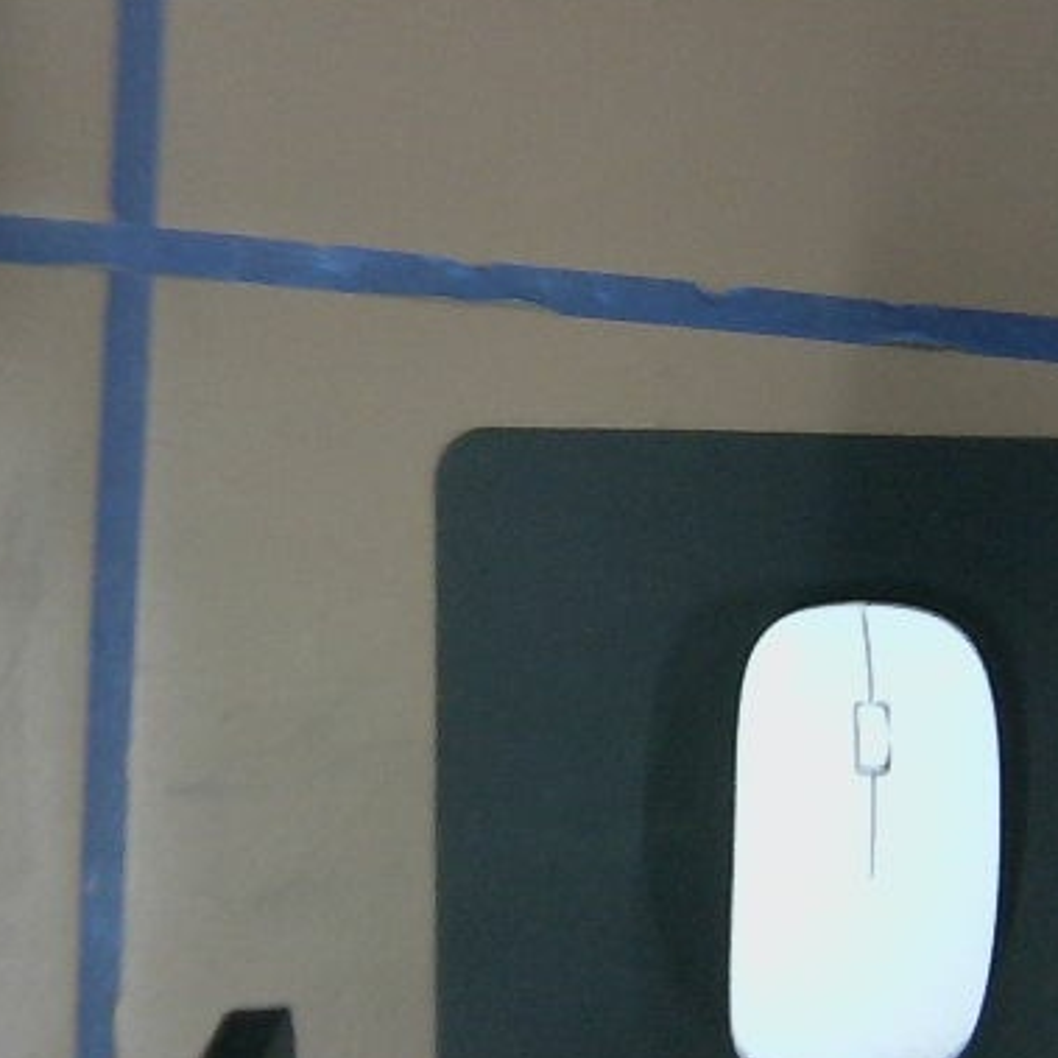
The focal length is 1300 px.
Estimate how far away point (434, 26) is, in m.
0.298
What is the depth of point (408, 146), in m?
0.302
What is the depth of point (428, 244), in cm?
30.5
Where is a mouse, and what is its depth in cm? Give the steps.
Pixel: (869, 763)
Endpoints: (732, 842), (997, 851)
Apparent size = √((997 − 732)² + (851 − 842)²) = 265 px
Actual size ≈ 6.0 cm
Depth = focal length × actual size / apparent size = 1300 × 6.0 / 265 = 29.4 cm
